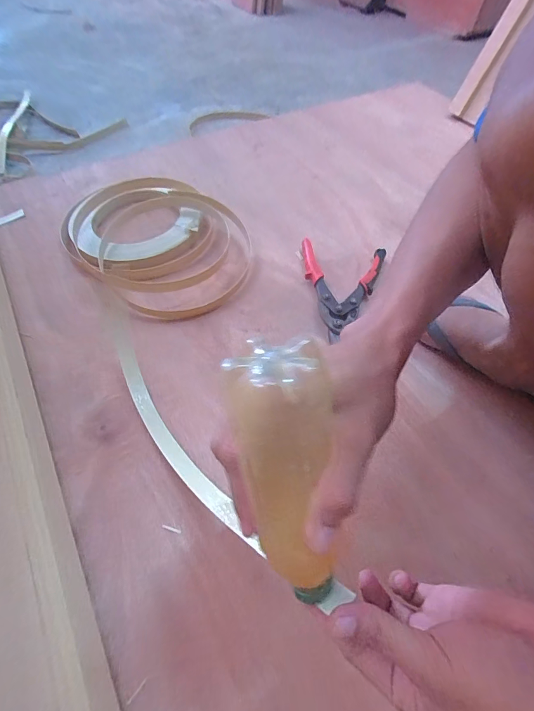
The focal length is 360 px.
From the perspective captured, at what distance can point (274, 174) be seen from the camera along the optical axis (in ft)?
2.457

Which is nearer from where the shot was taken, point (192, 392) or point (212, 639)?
point (212, 639)

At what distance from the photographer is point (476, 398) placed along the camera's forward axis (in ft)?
1.534

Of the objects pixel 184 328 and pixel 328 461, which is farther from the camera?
pixel 184 328

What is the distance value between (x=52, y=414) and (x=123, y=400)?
86 mm

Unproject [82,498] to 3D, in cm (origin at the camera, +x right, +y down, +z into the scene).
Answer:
(-20.2, 15.7, 39.3)

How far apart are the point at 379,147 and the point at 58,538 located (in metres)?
0.965

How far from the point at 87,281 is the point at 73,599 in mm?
428

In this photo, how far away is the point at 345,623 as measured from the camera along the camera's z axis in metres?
0.206

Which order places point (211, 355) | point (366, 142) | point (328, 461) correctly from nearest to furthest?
1. point (328, 461)
2. point (211, 355)
3. point (366, 142)

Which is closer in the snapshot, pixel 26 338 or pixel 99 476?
pixel 99 476

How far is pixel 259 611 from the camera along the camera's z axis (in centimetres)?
34.4

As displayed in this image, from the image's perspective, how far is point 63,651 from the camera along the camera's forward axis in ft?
0.988

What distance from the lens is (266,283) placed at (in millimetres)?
583

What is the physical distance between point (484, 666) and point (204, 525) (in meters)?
0.268

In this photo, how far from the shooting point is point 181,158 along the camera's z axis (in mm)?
772

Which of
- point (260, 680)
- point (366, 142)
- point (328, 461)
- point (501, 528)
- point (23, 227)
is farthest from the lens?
point (366, 142)

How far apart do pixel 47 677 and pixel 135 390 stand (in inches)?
10.99

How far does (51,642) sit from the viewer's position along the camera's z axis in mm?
302

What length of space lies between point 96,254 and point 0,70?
143.2 centimetres

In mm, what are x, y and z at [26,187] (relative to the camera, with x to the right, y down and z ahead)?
(-486, -341, 727)

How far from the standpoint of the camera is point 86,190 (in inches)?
29.45

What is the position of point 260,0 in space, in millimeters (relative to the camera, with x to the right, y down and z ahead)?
(-31, -1645, 1662)
